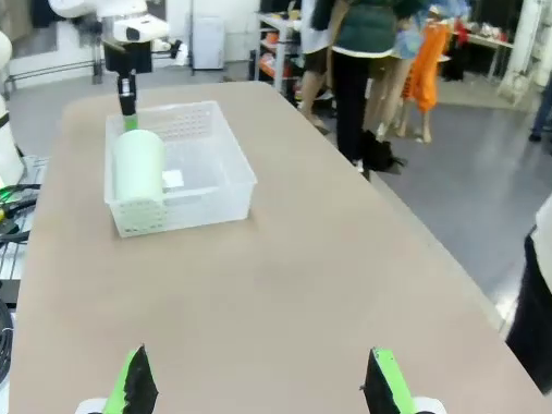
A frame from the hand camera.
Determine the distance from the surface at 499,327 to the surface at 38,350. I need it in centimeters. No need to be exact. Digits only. 176
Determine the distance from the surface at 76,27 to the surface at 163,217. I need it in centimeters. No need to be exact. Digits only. 371
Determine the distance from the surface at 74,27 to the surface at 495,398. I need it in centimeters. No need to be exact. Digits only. 415
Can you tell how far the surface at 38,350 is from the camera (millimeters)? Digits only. 375
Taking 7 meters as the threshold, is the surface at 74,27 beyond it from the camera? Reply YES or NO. NO
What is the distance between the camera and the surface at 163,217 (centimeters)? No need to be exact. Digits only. 54
